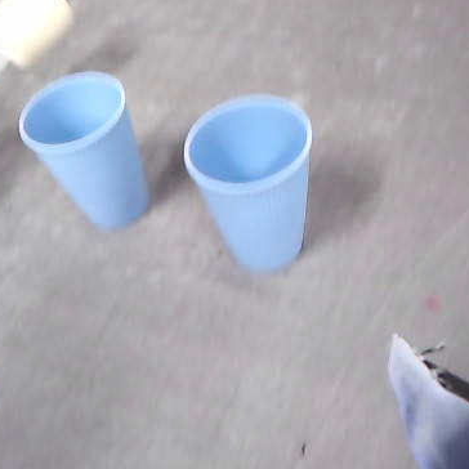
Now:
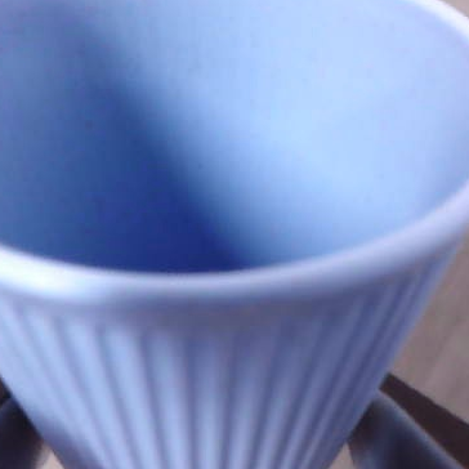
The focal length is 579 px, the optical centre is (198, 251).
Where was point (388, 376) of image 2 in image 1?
on the gripper
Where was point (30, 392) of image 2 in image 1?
on the gripper
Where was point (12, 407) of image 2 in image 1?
on the gripper
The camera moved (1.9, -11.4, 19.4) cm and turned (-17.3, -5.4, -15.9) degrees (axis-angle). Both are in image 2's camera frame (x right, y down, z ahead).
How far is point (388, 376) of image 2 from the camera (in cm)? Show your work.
Same point in image 1: it moves with the camera, so can't triangulate
Depth ~ 11.6 cm
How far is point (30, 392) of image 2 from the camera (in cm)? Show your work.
Same point in image 1: it moves with the camera, so can't triangulate
Depth ~ 7.6 cm
